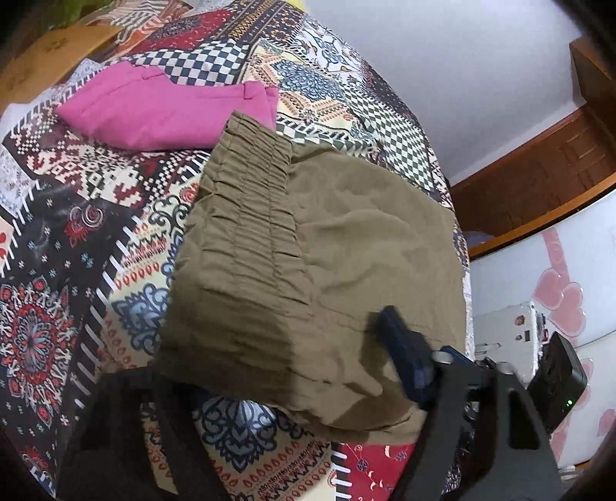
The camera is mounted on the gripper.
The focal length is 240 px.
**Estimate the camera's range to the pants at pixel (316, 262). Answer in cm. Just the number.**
12.4

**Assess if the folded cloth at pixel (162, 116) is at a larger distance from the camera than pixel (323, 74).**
No.

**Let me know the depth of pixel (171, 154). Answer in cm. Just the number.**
16.4

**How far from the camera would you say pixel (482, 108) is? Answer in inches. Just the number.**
47.8

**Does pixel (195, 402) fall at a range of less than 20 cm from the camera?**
Yes.

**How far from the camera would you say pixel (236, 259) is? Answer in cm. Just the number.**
9.7

